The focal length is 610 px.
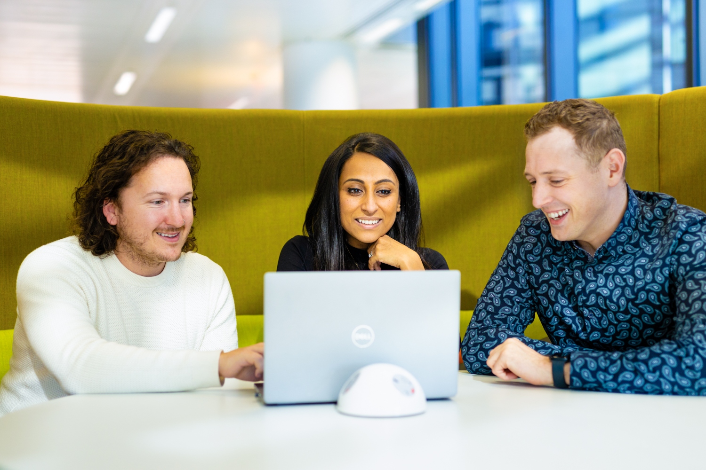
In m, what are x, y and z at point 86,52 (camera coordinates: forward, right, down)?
(7.38, -3.22, -2.21)

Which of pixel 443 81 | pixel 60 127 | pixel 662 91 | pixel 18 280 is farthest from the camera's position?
pixel 443 81

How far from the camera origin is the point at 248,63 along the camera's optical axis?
26.9 feet

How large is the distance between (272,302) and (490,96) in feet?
18.7

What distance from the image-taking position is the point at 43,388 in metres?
1.51

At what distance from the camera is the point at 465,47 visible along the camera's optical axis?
627 centimetres

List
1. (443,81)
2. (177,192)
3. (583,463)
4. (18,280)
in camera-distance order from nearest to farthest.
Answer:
1. (583,463)
2. (18,280)
3. (177,192)
4. (443,81)

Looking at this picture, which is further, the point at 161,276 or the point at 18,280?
the point at 161,276

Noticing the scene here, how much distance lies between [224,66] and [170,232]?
282 inches

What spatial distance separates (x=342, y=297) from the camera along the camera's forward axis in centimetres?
104

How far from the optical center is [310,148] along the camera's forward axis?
280cm

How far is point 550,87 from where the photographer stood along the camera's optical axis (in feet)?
17.1

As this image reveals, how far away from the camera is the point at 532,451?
851 millimetres

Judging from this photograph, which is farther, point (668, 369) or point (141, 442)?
point (668, 369)

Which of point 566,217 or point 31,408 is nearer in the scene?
point 31,408

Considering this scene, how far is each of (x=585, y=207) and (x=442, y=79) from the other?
499 centimetres

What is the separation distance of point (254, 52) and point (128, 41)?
152cm

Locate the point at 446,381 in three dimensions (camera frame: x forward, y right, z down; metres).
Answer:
(1.12, 0.17, 0.27)

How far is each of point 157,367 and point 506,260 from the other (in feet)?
3.39

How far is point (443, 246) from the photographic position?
283 cm

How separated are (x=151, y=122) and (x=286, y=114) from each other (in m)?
0.59

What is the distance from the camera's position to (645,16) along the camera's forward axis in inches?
185

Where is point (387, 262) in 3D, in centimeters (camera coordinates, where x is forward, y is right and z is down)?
(209, 12, 9)
